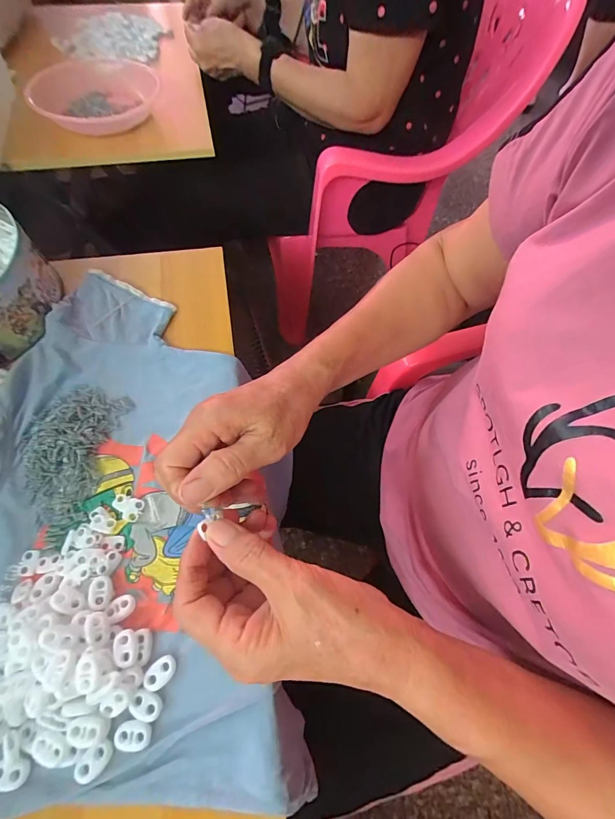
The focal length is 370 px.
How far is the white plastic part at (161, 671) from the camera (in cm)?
25.4
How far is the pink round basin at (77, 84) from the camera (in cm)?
60.0
